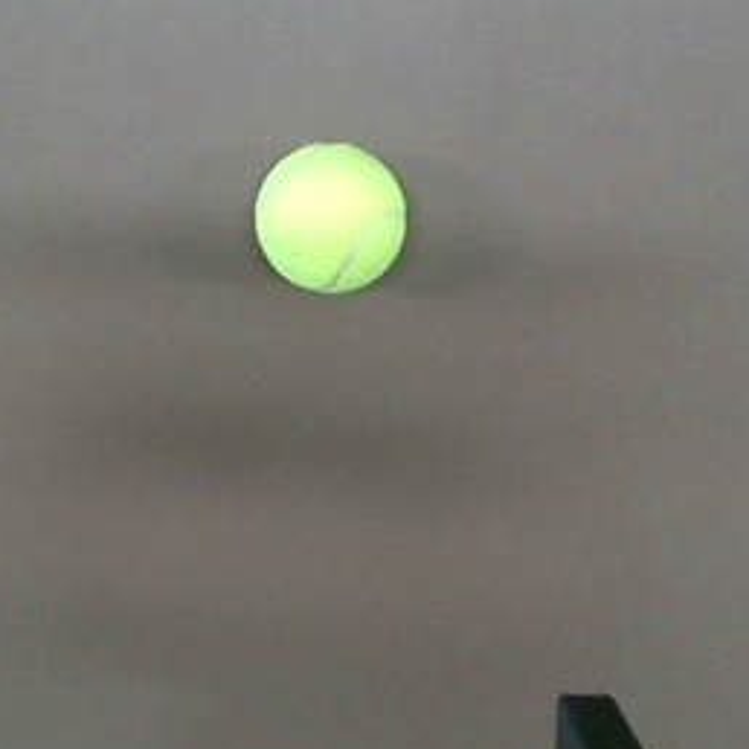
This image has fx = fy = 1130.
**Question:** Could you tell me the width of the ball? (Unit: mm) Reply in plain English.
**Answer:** Somewhere near 66 millimetres.

